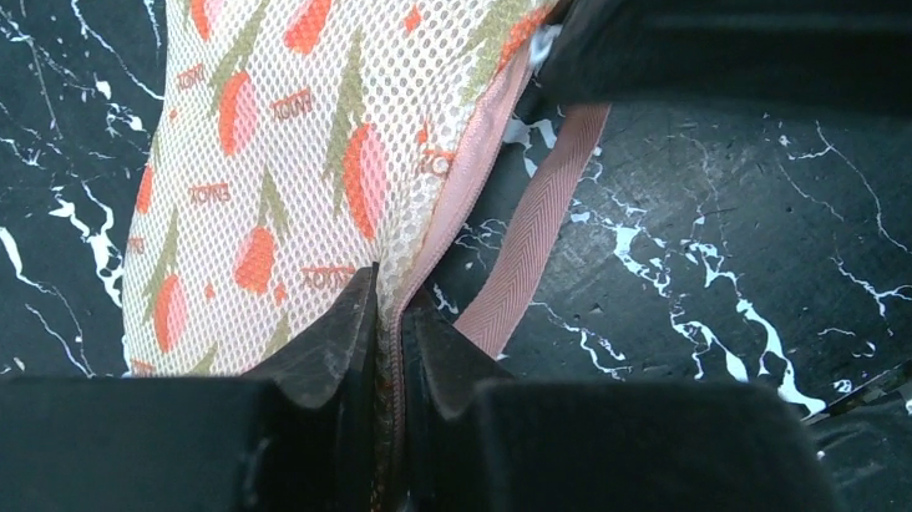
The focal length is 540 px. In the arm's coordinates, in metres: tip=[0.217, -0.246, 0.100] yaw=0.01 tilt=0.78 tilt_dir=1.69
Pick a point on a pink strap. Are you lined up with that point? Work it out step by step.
Pink strap: pixel (492, 315)
Spot straight below the gripper: (417, 240)
Error right in the picture: about 0.033 m
Error up in the picture: about -0.032 m
Picture right, in the arm's axes = (cos(yaw), sin(yaw)) = (cos(0.01), sin(0.01)) = (1.000, 0.010)
Picture up, in the arm's axes = (-sin(yaw), cos(yaw)) = (-0.010, 1.000)
Move = error right * picture right + error up * picture up = 0.033 * (1.000, 0.010) + (-0.032) * (-0.010, 1.000) = (0.033, -0.032) m
Target = tip + move = (0.217, -0.246) + (0.033, -0.032) = (0.250, -0.278) m
Distance to move = sqrt(0.033^2 + (-0.032)^2) = 0.046 m
Lined up (within 0.02 m)? 0.046 >= 0.02, so no
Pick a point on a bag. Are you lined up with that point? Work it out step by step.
Bag: pixel (356, 20)
Spot straight below the gripper: (417, 240)
Error right in the picture: about -0.010 m
Error up in the picture: about 0.075 m
Picture right, in the arm's axes = (cos(yaw), sin(yaw)) = (cos(0.01), sin(0.01)) = (1.000, 0.010)
Picture up, in the arm's axes = (-sin(yaw), cos(yaw)) = (-0.010, 1.000)
Move = error right * picture right + error up * picture up = -0.010 * (1.000, 0.010) + 0.075 * (-0.010, 1.000) = (-0.011, 0.075) m
Target = tip + move = (0.217, -0.246) + (-0.011, 0.075) = (0.206, -0.171) m
Distance to move = sqrt((-0.011)^2 + 0.075^2) = 0.076 m
Lined up (within 0.02 m)? 0.076 >= 0.02, so no
